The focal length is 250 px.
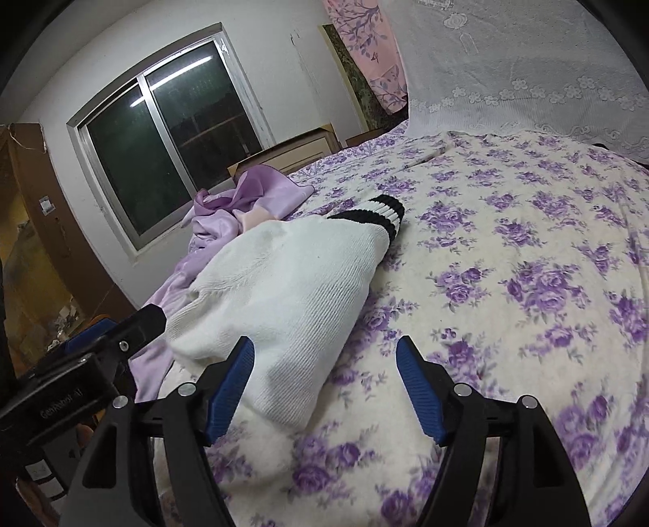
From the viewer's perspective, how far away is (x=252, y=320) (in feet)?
0.532

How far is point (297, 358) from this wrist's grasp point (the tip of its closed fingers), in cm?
2.4

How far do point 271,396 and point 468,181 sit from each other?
0.400m

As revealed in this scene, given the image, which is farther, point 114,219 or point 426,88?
point 114,219

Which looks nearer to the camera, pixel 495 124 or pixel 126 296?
pixel 495 124

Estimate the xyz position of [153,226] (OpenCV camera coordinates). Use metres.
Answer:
(-1.157, -0.335, 1.358)

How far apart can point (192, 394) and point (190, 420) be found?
0.039ft

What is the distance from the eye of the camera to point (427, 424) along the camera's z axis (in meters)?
0.070

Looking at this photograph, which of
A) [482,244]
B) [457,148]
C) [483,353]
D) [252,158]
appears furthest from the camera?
[252,158]

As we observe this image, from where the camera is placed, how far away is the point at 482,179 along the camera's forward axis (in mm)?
328

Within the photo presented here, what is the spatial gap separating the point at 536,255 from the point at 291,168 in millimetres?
1395

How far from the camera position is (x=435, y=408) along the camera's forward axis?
0.221 feet

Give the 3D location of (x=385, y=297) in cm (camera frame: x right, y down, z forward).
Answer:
(5.2, 1.9, 21.7)

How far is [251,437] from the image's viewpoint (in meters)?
0.143

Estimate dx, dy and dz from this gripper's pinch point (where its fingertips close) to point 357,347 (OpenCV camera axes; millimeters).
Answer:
(22, 17, 55)

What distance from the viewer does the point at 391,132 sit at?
0.807 m

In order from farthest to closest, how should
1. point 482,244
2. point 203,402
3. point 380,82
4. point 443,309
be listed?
1. point 380,82
2. point 482,244
3. point 443,309
4. point 203,402

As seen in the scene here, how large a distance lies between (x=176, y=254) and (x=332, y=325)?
1.564 metres

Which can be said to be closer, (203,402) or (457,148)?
(203,402)

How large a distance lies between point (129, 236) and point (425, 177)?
1741mm

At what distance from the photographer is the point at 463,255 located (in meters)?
0.220

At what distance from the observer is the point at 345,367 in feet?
0.566

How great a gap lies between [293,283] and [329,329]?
1.85 inches

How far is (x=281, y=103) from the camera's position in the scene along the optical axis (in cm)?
120.6

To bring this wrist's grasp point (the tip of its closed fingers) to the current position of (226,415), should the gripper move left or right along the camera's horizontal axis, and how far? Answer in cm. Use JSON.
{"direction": "left", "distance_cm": 3.8}

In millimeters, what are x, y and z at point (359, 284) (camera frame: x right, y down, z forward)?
(24, 6, 182)

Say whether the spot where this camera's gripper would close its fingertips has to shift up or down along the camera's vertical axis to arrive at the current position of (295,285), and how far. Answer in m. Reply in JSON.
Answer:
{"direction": "up", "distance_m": 0.030}
